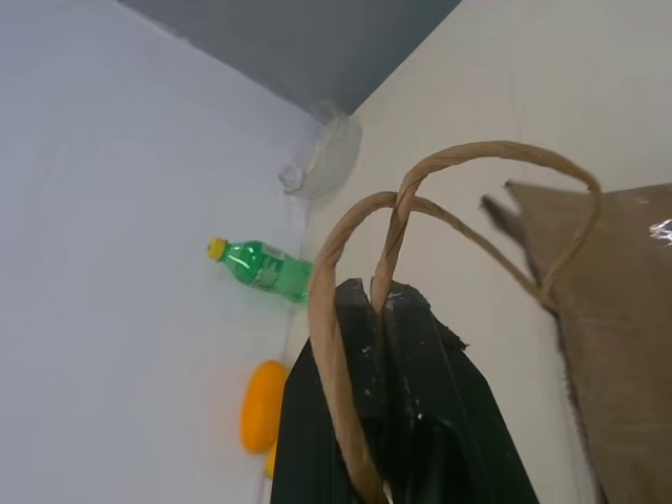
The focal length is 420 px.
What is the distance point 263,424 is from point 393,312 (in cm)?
48.7

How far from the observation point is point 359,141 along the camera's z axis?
0.647 metres

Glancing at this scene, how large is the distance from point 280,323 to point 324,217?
18.0 centimetres

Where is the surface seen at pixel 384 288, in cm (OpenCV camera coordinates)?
(0.9, 0.6, 7.9)

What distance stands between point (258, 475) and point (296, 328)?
19.7 cm

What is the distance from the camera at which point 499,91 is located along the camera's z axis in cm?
40.1

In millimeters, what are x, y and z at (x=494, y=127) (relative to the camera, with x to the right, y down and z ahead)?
(149, -120, 388)

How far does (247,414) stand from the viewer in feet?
1.704

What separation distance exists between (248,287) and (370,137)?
290 mm

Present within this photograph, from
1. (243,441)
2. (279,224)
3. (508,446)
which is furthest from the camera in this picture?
(279,224)

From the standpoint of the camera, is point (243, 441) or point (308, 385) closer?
point (308, 385)

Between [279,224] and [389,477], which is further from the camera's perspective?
[279,224]

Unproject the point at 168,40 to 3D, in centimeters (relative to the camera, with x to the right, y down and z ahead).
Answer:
(-27.8, -36.0, 68.6)

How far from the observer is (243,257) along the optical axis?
1.766ft

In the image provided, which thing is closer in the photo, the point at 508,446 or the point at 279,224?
the point at 508,446

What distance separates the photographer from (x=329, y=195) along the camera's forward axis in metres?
0.678

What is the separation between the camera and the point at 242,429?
20.64 inches

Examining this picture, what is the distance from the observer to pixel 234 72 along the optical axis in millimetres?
743

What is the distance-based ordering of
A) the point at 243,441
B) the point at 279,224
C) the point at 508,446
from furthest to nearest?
the point at 279,224 > the point at 243,441 > the point at 508,446

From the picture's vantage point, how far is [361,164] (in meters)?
0.619

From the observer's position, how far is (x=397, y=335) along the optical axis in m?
0.069

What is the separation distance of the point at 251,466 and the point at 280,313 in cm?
21.0

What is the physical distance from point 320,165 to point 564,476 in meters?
0.499
